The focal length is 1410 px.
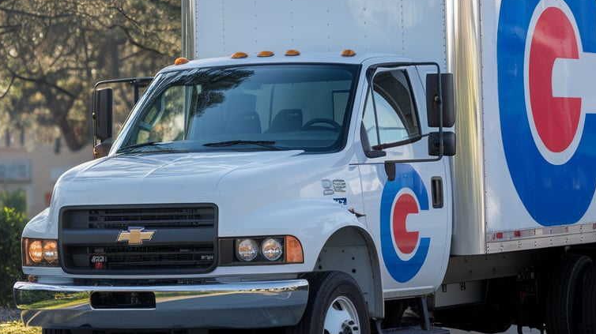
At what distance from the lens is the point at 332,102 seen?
32.4ft

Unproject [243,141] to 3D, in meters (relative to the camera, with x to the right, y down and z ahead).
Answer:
(-0.38, -0.18, 9.82)

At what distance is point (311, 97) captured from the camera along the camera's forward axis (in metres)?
9.94

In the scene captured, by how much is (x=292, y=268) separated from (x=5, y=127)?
3716cm

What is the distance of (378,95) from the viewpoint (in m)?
10.0

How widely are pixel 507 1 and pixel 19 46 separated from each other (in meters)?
12.0

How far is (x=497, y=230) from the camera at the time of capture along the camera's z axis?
10.6 metres

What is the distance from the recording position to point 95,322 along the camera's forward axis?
9087 mm

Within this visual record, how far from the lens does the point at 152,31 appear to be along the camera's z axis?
20055 mm

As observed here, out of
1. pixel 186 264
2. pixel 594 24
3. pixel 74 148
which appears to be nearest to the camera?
pixel 186 264

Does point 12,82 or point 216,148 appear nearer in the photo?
point 216,148

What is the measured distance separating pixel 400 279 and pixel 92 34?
607 inches

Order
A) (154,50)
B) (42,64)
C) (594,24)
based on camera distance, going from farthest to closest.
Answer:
(42,64), (154,50), (594,24)

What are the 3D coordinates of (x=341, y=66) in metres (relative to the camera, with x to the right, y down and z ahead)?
(0.31, -0.72, 10.06)

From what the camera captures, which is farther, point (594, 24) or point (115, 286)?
point (594, 24)

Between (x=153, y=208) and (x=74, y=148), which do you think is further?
(x=74, y=148)

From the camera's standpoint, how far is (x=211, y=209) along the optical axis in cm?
887

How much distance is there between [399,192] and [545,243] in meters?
1.92

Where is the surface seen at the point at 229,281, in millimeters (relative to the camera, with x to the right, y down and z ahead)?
(-429, 720, 8888)

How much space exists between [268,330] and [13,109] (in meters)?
33.7

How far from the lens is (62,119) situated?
3944cm

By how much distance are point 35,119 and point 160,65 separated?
16.4 metres

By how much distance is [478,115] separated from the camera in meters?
10.4
